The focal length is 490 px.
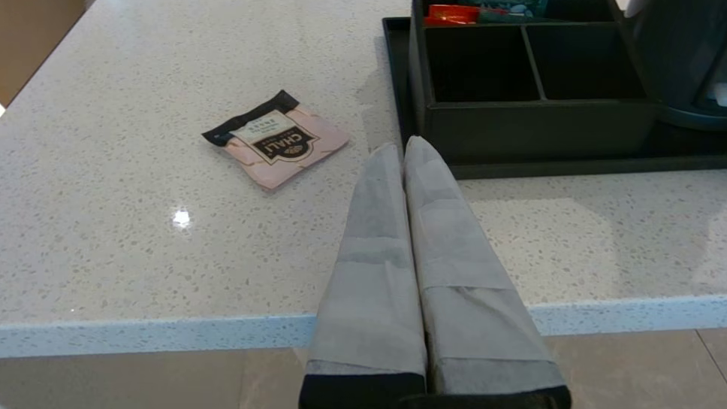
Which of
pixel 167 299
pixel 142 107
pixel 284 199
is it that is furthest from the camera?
pixel 142 107

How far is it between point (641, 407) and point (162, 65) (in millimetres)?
1140

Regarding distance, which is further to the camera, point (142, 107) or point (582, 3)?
point (142, 107)

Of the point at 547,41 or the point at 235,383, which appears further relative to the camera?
the point at 235,383

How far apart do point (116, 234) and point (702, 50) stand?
1.420 feet

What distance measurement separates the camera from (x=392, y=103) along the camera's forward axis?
0.430m

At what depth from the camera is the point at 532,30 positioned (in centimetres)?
34.3

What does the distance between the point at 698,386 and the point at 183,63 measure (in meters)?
1.217

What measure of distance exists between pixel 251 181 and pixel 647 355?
1121 mm

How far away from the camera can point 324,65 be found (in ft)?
1.547

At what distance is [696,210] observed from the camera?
337 mm

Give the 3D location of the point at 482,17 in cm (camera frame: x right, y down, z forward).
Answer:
(8.7, -13.8, 35.6)

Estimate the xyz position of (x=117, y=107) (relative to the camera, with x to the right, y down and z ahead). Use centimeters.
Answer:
(-22.5, -8.9, 43.9)

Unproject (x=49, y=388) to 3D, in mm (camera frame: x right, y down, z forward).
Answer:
(-266, 156, 412)

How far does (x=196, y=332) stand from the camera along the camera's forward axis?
0.991ft

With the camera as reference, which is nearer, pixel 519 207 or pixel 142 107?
pixel 519 207

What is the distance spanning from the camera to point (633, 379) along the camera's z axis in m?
1.099

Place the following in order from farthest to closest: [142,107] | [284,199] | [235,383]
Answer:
[235,383]
[142,107]
[284,199]

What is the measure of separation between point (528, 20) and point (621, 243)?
17.1cm

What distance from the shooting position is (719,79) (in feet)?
1.147

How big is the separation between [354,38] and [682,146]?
31.1 cm

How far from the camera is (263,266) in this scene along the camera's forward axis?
1.052 feet

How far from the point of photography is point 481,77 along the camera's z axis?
0.368 meters
